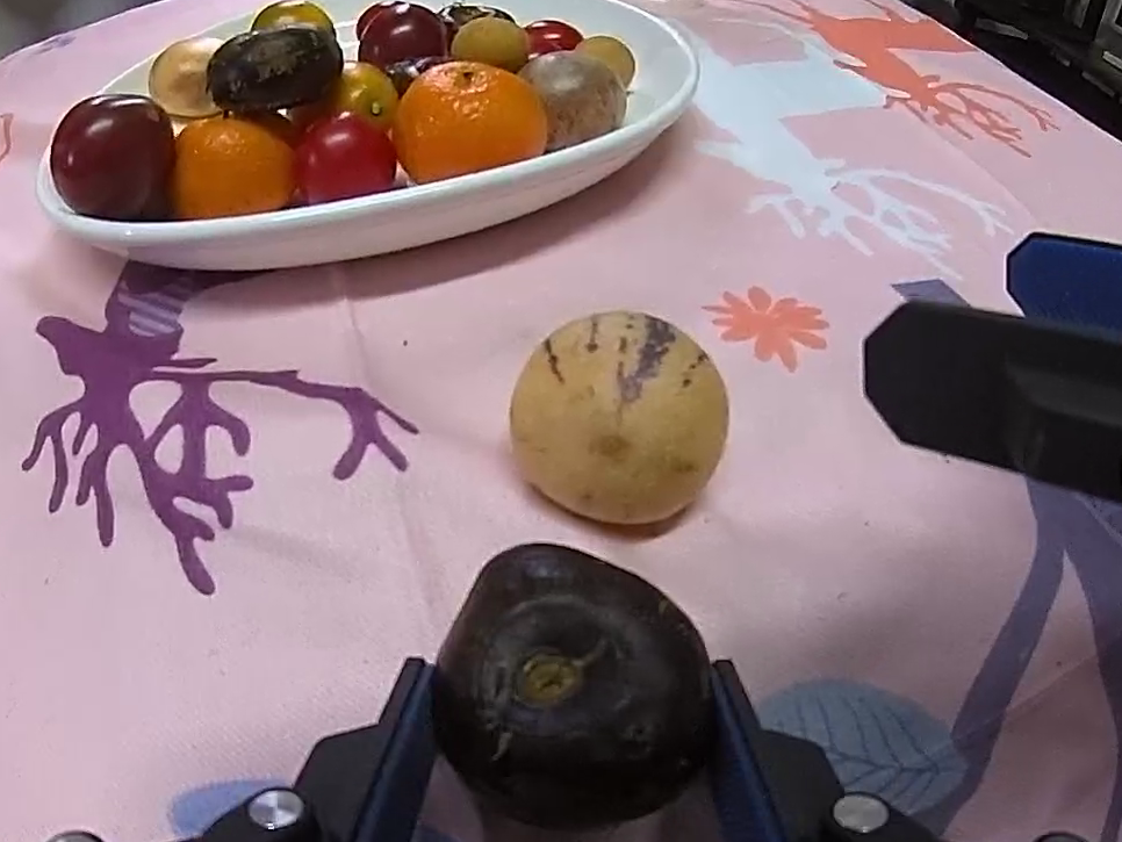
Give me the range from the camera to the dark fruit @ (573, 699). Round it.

approximately 4 in

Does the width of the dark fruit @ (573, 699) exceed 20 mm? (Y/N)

Y

